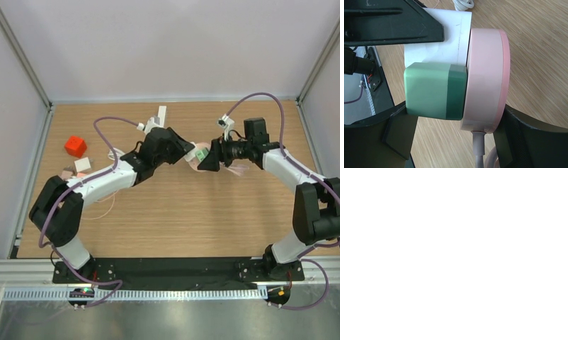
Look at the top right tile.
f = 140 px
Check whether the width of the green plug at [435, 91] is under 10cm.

yep

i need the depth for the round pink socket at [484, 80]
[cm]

9.3

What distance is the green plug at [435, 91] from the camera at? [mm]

99

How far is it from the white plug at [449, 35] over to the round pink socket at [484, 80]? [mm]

47

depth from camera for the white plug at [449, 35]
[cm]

10.9

